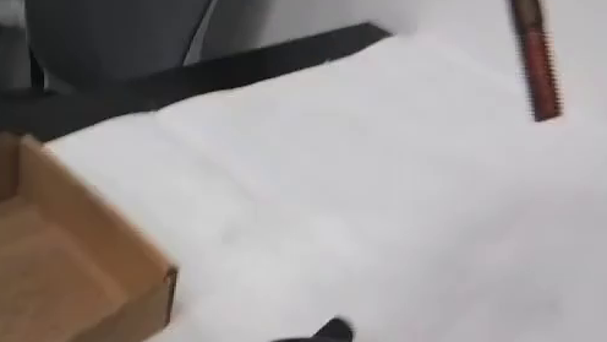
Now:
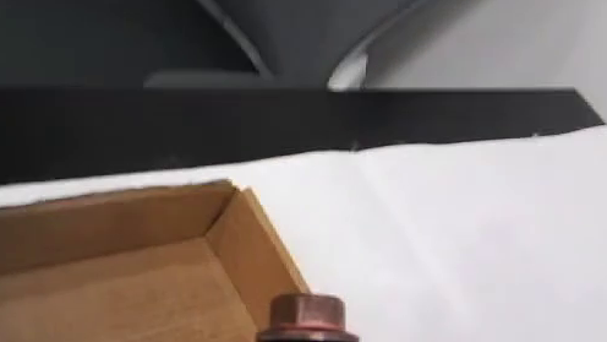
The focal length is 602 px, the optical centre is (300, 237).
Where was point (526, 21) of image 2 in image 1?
out of view
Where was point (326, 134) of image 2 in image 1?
[126, 110]
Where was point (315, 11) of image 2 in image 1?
[145, 55]
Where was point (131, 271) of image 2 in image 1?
out of view
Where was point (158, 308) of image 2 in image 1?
out of view
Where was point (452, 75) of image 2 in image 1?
hidden
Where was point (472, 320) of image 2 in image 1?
[277, 189]
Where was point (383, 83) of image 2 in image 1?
hidden
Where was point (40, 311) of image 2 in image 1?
out of view
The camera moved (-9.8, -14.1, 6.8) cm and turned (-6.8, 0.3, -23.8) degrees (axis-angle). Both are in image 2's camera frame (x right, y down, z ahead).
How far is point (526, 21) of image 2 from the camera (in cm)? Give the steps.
Match in image 1: out of view, so can't triangulate
Estimated depth ~ 70.3 cm
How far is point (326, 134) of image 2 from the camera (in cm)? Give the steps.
Match in image 1: (126, 110)
Lens distortion: small
Without the rotation = (126, 110) rotated by (6.8, -0.3, 23.8) degrees = (200, -29)
Parallax in y = -29 - 134 = -163 px
Pixels from centre = -29 - 237 = -266 px
Depth = (focal length * move down - pixels from centre * move ahead) / parallax = (602 * (-14.1) - (-266) * 6.8) / (-163) = (-8488.2 - (-1808.8)) / (-163) = -6679.4 / (-163) = 41.0 cm
